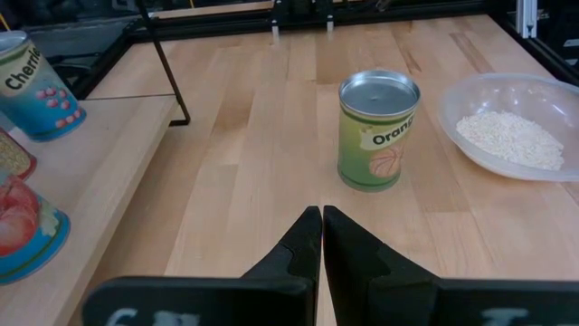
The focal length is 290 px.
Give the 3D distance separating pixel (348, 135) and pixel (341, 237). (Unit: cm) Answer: My estimate is 19.4 centimetres.
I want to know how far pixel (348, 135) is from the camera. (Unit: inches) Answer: Depth: 10.3 inches.
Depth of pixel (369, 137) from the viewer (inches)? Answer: Roughly 9.8 inches.
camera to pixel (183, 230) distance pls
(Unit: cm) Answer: I'd estimate 28.9 centimetres.
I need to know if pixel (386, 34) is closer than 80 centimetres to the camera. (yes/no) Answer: Yes.
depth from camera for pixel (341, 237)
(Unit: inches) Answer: About 3.1 inches from the camera.
